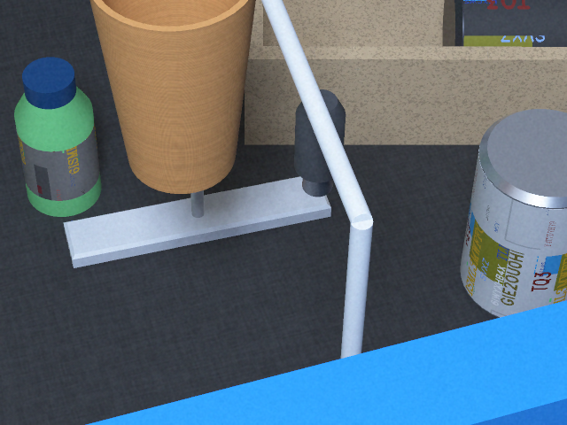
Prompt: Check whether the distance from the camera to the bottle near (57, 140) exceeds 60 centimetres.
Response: yes

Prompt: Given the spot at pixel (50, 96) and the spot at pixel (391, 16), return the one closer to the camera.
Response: the spot at pixel (50, 96)

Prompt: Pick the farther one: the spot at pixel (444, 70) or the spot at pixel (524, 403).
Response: the spot at pixel (444, 70)

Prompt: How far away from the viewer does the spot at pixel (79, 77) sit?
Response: 102.3 centimetres

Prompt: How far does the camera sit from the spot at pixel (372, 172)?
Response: 97.1 centimetres

